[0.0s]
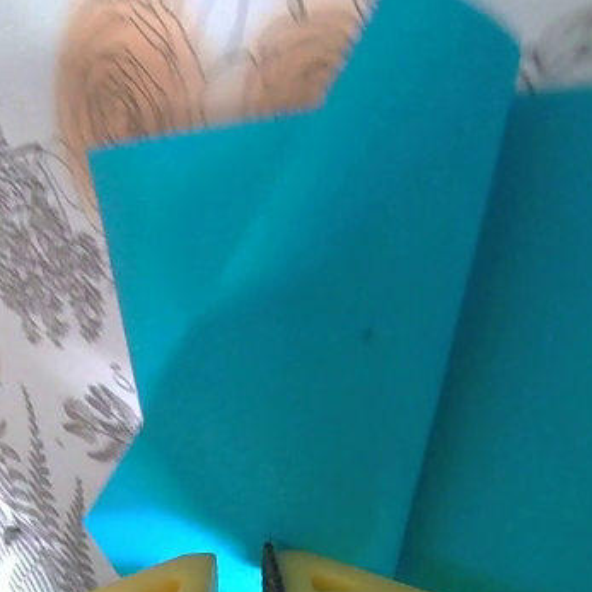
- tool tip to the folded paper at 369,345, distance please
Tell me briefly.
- roughly 0.038 metres
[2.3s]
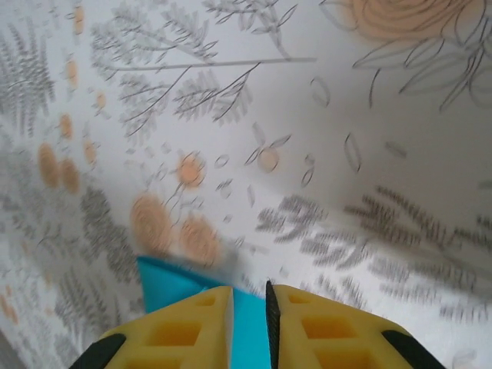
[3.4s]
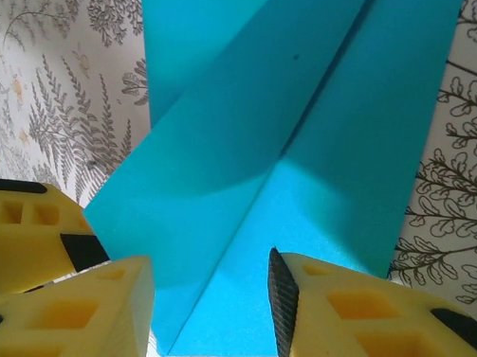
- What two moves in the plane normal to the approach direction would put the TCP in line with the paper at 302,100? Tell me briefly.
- Roughly 0.023 metres to the right and 0.038 metres up.
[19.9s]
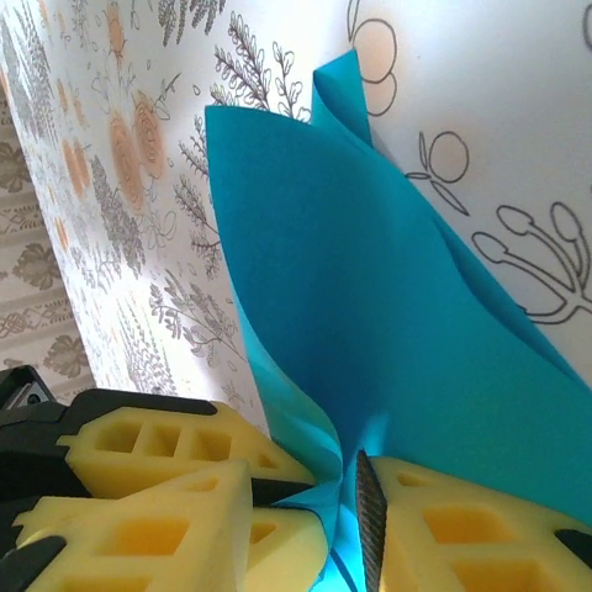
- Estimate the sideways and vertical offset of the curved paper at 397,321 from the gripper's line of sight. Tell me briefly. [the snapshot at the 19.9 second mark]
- That's 0.014 metres to the right and 0.034 metres up.
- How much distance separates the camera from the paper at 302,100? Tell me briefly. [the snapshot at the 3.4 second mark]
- Looks like 0.096 metres.
